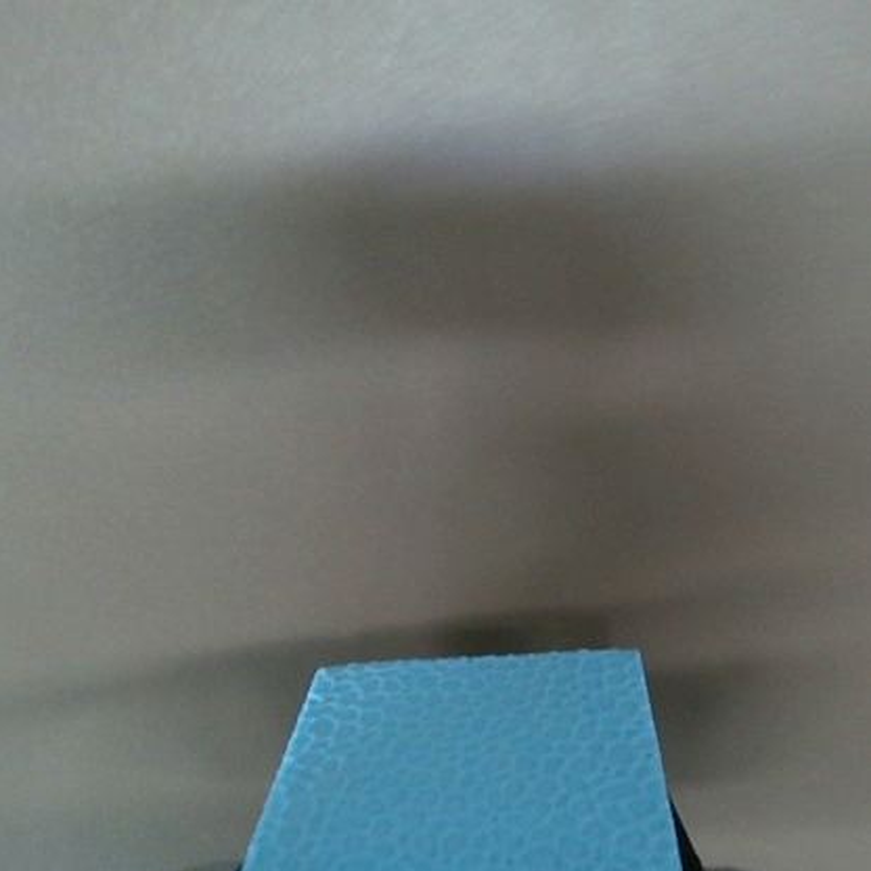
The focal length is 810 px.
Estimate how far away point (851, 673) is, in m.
0.177
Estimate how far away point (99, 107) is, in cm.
12.8
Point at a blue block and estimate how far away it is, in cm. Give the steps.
Position in the image: (463, 842)
Edge pixels: (258, 828), (673, 828)
Span in pixels = 673 − 258 = 415 px
True span ≈ 5.8 cm
Depth = focal length × true span ÷ span in pixels = 810 × 5.8 ÷ 415 = 11.3 cm
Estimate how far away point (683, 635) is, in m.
0.173
